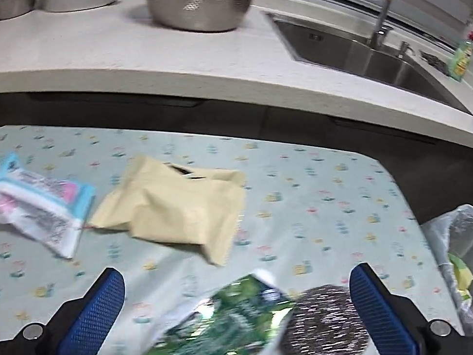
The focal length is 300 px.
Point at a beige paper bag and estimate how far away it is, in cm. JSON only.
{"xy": [176, 208], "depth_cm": 27.3}
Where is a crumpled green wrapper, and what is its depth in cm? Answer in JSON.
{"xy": [214, 339], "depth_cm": 20.1}
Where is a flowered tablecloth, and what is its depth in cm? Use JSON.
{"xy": [307, 198], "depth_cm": 36.2}
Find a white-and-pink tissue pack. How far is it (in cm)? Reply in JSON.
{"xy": [37, 203], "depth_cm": 23.3}
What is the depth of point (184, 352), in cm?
18.6
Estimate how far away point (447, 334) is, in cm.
6.3
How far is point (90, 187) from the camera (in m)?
0.291
